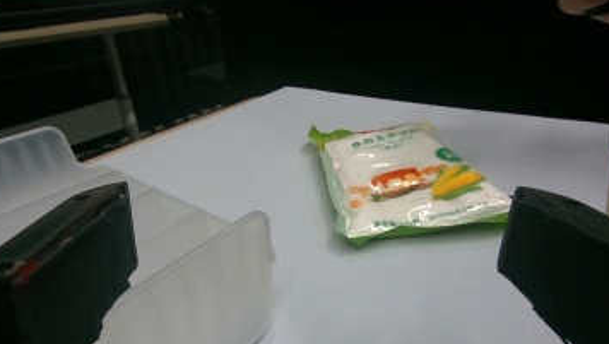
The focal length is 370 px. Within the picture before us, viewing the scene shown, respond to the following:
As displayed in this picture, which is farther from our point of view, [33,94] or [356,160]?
[33,94]

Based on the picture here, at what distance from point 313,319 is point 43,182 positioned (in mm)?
239

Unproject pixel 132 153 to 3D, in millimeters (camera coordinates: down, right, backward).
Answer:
(-25, -227, -478)

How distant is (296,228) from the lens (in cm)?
30.9

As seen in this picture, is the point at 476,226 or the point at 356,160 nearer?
the point at 476,226

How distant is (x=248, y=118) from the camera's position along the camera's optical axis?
57.6 centimetres

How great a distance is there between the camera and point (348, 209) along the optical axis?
305 millimetres

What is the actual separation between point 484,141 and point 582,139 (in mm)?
105

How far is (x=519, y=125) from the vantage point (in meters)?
0.491

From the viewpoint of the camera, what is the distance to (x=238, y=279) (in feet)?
0.555

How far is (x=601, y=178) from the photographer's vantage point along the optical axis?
0.361 metres

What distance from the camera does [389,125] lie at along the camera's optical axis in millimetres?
517

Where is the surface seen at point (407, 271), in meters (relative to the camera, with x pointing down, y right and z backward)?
(0.069, 0.071, -0.258)

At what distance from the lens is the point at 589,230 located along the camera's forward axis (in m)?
0.070

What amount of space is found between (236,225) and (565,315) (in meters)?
0.115

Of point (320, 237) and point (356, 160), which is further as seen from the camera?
point (356, 160)

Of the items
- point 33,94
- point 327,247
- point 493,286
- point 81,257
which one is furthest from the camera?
point 33,94

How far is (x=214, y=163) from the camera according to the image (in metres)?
0.435

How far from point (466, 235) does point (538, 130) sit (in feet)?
0.868

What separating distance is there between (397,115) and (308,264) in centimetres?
34.8

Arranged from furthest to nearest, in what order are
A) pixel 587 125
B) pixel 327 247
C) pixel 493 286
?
pixel 587 125
pixel 327 247
pixel 493 286

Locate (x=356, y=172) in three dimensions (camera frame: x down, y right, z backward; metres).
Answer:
(0.000, 0.048, -0.349)

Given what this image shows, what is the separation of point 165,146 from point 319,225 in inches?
11.01
